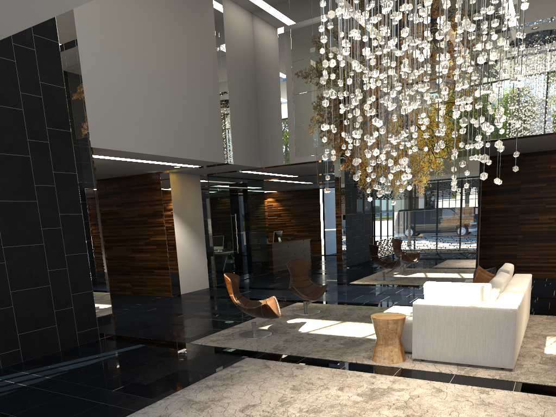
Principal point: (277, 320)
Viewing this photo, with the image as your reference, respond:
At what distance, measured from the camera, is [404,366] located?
201 inches

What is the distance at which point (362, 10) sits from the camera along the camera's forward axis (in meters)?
7.94

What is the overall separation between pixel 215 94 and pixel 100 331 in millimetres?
5183

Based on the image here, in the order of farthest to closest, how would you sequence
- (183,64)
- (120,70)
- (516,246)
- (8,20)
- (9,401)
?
(516,246)
(183,64)
(120,70)
(9,401)
(8,20)

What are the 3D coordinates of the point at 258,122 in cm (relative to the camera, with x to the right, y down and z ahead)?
(-44, -439, 1038)

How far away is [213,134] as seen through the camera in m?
9.10

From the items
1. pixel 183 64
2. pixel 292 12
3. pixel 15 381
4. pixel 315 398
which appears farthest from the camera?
pixel 292 12

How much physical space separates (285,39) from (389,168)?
3.87 m

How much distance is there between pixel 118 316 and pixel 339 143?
17.2ft

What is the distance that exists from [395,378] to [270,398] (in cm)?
131

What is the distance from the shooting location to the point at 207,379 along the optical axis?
500 centimetres

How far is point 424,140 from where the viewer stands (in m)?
7.87

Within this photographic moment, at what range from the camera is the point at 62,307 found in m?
6.56

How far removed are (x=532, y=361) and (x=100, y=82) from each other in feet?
22.5

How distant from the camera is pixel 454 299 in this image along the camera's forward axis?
5.11 meters

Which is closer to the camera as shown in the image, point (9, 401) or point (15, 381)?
point (9, 401)

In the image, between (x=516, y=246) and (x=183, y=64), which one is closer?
(x=183, y=64)

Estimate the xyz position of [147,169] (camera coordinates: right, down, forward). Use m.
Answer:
(-2.72, -3.17, 9.78)

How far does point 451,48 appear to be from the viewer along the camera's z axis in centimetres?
739

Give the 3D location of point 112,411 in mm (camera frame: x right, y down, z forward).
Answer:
(-1522, 834, 4296)

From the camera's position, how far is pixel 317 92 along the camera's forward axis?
340 inches

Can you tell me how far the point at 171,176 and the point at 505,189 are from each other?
7669 mm
